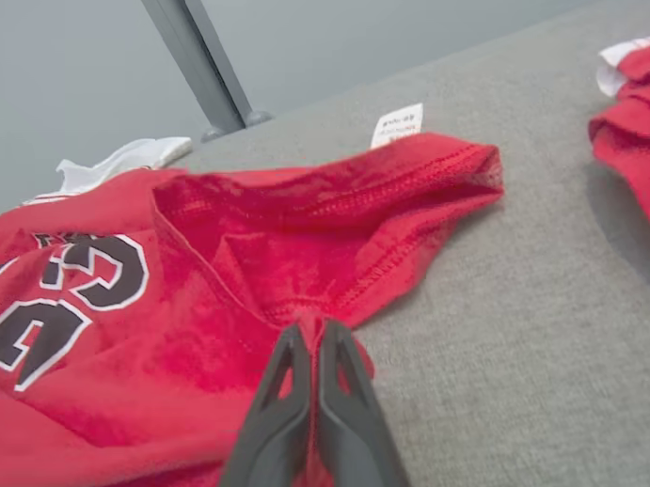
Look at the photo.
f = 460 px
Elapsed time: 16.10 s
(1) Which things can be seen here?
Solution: Red garment, more red cloth, white tag, white cloth, gripper, grey surface
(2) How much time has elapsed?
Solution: 16.10 s
(3) The point at 636,47 and the garment at 231,294: distance, in inches? Use a full sentence.
Solution: The direct distance between the point at 636,47 and the garment at 231,294 works out to 7.3 inches.
(4) How far from the camera would you say the point at 488,86 is, in inches? Use a full sentence.
Solution: The distance between the lens and the point at 488,86 is 10.8 inches.
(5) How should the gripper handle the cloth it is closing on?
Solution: Pinch a fold firmly and lift slowly so the fabric doesn't slip or snag.
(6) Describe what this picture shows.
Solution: A dark two-fingered gripper is pinching a red garment with black and white markings on a grey fabric-like surface, with more red cloth at the right edge.
